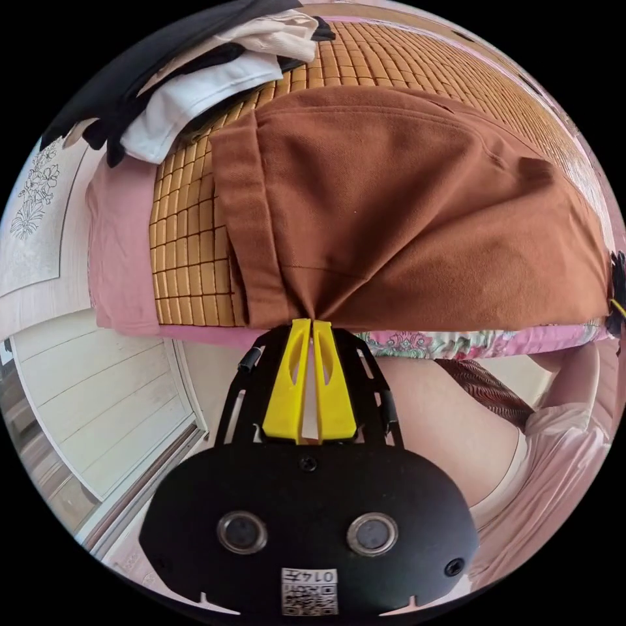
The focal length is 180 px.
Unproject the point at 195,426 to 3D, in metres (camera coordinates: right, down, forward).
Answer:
(-0.817, 0.723, 0.954)

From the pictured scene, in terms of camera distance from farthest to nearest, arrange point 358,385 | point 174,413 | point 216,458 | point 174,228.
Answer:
point 174,413
point 174,228
point 358,385
point 216,458

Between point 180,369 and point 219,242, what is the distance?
1.065 m

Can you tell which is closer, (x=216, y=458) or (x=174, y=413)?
(x=216, y=458)

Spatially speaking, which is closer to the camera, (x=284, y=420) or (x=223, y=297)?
(x=284, y=420)

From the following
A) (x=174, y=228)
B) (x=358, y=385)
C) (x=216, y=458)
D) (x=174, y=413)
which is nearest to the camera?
(x=216, y=458)

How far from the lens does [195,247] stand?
0.182 m

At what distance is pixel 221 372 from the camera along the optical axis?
909 millimetres

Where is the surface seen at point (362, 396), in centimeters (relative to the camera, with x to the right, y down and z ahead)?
(2.0, 3.3, 7.3)

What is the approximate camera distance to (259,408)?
6.6 cm

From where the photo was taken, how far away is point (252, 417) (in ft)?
0.207

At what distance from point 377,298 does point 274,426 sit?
0.393ft

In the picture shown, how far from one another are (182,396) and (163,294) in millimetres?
1040

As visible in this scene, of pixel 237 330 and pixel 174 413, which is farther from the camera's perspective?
pixel 174 413

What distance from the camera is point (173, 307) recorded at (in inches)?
8.05

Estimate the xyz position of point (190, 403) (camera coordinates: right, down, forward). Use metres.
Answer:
(-0.809, 0.540, 0.940)

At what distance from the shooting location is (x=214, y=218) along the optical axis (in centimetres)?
17.2

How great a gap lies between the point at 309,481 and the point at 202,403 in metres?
1.279

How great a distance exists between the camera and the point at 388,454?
47 mm

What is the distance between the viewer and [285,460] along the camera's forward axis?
46 mm

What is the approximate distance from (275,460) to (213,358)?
3.355 feet

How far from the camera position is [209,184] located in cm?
16.0

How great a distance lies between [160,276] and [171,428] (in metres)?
1.090
